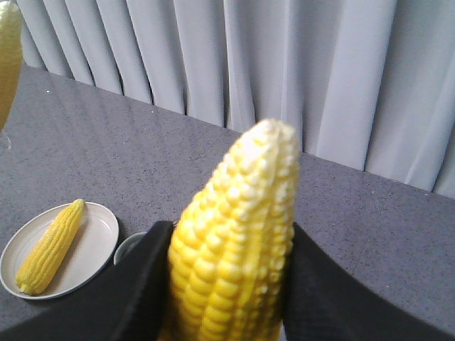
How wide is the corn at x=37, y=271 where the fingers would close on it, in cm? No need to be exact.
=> 5 cm
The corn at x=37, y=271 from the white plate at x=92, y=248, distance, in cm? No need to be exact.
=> approx 9 cm
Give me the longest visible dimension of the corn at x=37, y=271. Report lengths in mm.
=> around 186 mm
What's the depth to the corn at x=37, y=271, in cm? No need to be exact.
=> 56 cm.
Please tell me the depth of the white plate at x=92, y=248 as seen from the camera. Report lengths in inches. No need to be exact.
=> Its depth is about 25 in.
